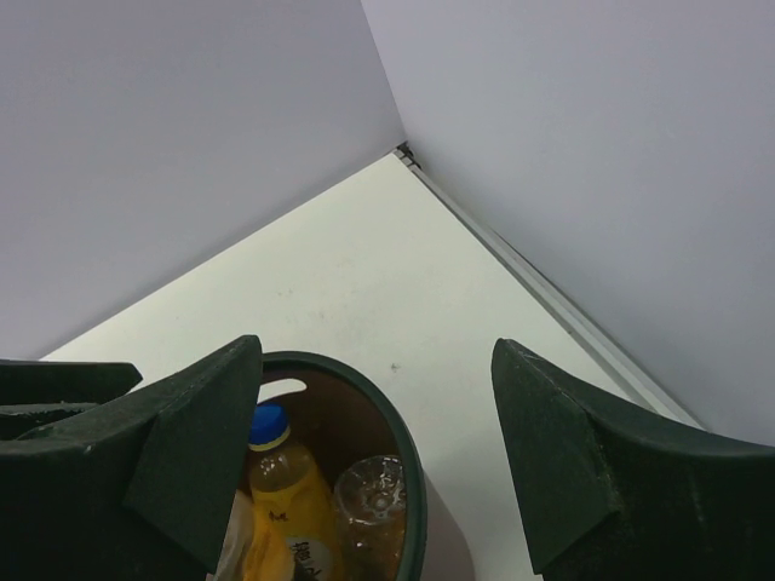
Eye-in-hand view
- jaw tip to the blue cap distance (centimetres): 20.1
